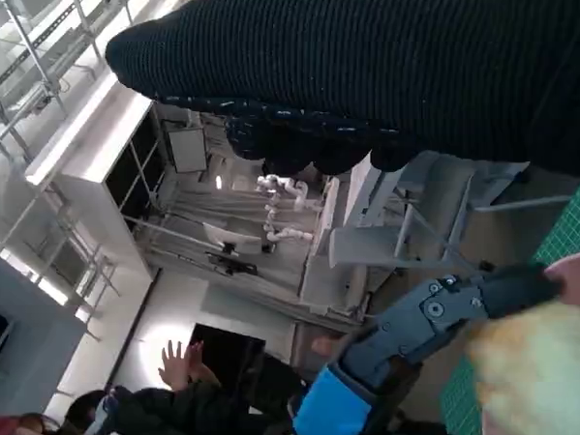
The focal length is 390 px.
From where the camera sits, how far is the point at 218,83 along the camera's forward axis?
9.1 cm

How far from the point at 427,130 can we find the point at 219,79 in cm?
4.9

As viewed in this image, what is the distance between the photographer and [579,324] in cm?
16.1

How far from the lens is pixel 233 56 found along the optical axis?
0.088m

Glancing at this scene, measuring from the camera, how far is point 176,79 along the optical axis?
9.2 cm

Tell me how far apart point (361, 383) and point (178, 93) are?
153 mm

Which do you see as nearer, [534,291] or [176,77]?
[176,77]

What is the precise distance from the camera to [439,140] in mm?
87

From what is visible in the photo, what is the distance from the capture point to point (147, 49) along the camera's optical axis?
0.091 metres

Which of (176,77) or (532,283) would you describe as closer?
(176,77)

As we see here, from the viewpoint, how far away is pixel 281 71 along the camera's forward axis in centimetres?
8.7

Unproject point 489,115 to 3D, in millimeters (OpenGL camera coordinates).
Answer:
(41, 21, -80)

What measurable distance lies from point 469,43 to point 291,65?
0.036 metres

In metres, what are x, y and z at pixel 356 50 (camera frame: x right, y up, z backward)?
(0.014, 0.036, -0.082)

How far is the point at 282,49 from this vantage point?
86 mm

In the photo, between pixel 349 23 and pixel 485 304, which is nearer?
pixel 349 23

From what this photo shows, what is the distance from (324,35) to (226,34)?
0.023 metres
